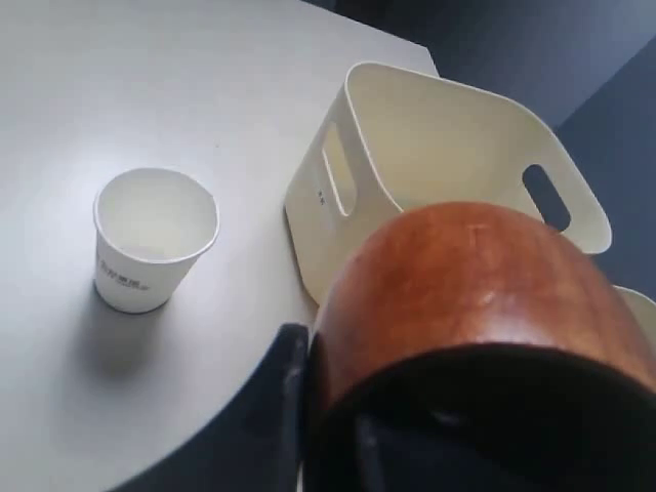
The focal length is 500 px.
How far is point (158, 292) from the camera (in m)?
0.330
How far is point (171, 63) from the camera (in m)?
0.521
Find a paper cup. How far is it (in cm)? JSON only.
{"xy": [156, 217], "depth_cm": 34.8}
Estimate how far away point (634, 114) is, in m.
0.877
